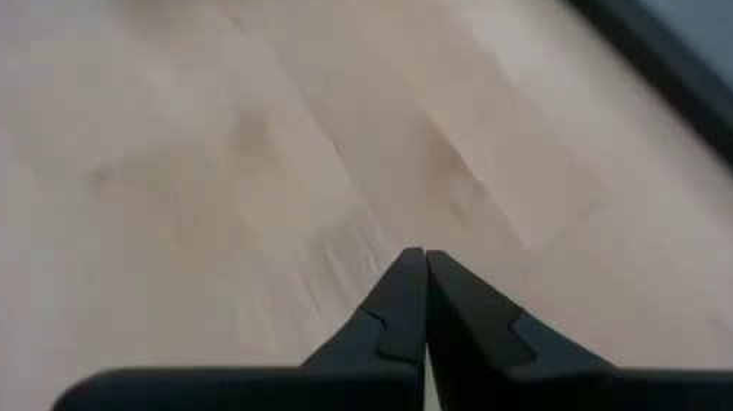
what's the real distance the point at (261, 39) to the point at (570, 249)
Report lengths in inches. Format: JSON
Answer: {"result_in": 6.7}
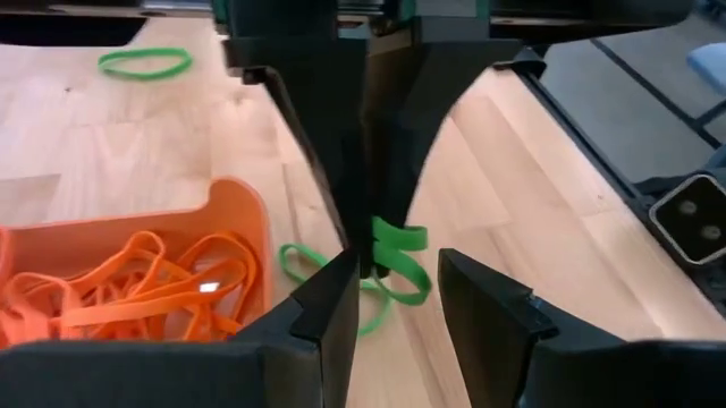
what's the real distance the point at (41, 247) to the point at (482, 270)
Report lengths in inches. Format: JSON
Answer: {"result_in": 7.8}
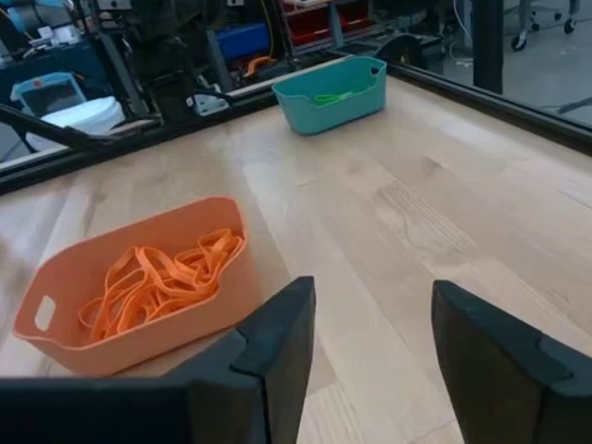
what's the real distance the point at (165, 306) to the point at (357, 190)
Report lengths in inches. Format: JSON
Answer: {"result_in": 8.4}
